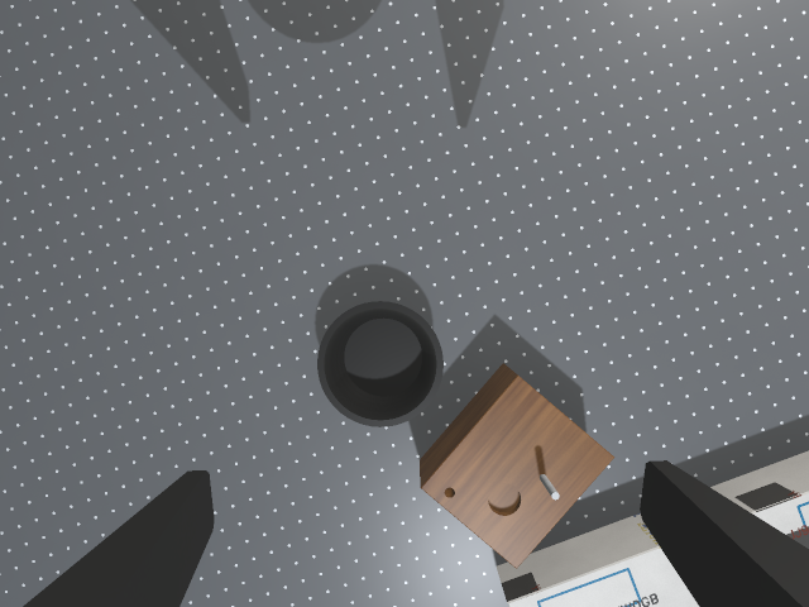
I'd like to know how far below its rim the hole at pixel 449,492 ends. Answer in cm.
Roughly 1.2 cm.

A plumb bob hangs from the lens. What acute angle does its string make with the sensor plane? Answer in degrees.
Roughly 88°.

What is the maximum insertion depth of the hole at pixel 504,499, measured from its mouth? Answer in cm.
Roughly 0.5 cm.

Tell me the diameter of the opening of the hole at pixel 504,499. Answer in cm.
Roughly 1.9 cm.

